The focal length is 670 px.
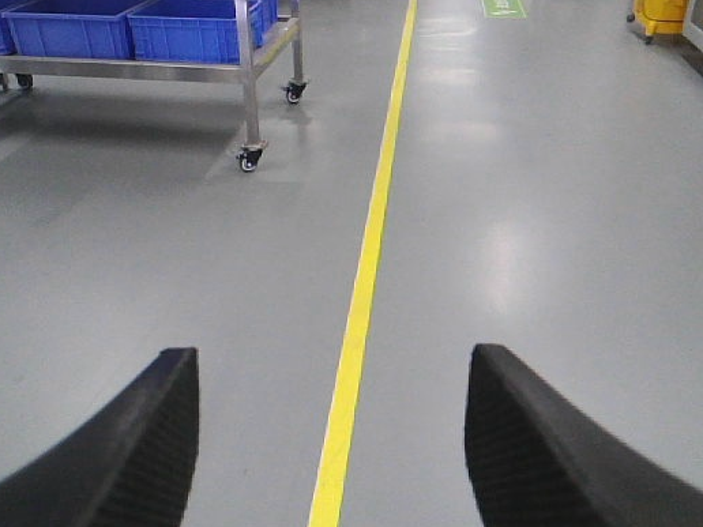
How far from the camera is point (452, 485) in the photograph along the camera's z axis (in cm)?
135.2

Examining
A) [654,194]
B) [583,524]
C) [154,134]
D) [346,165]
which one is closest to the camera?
[583,524]

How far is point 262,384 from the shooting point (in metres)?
1.58

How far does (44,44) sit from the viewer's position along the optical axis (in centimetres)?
242.3

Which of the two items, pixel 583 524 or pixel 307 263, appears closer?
pixel 583 524

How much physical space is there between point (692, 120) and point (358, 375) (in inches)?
82.00

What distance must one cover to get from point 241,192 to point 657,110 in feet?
6.10

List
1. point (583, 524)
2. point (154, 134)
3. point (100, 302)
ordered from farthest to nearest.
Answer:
point (154, 134) > point (100, 302) > point (583, 524)

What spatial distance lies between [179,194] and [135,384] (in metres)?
2.36

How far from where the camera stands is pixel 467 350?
5.500 ft

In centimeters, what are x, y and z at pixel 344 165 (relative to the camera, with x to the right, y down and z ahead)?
(-2.8, -37.4, 254.4)

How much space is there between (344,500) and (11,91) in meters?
2.87

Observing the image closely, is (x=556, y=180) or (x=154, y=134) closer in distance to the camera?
(x=556, y=180)

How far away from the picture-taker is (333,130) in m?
2.83

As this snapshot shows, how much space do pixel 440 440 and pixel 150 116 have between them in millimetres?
2149

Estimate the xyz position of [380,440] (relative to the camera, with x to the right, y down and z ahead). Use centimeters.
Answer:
(6.1, 37.2, 144.5)

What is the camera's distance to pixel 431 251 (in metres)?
2.05

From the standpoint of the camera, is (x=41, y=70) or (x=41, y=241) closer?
(x=41, y=241)

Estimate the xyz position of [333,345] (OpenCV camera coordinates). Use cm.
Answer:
(-4.6, 20.4, 169.6)

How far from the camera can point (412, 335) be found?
1.73m

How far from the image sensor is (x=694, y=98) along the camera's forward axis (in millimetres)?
3074

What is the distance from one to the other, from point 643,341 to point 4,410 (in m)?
1.51

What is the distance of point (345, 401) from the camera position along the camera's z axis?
1.54m
